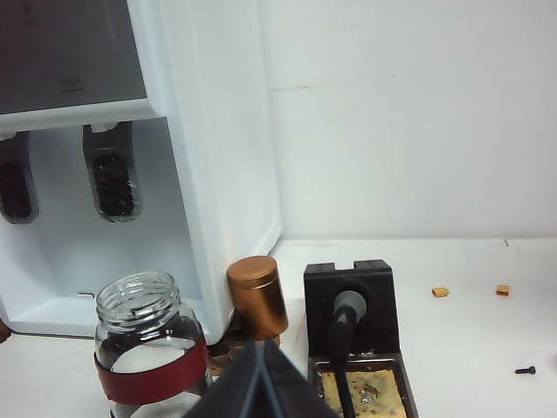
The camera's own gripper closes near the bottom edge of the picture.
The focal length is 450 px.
[request] Measure how far the copper-brown cylinder @ (257, 295) is from the gripper's fingertips.
[A] 19.0 cm
[B] 31.4 cm
[reply] B
[request] For alignment with the bottle @ (147, 376), what lateral step should the arm take?
[A] 5.0 cm left
[B] 5.0 cm right
[reply] A
[request] How far must you still advance to be level with the bottle @ (147, 376)?
[A] 10.7 cm
[B] 21.7 cm
[reply] A
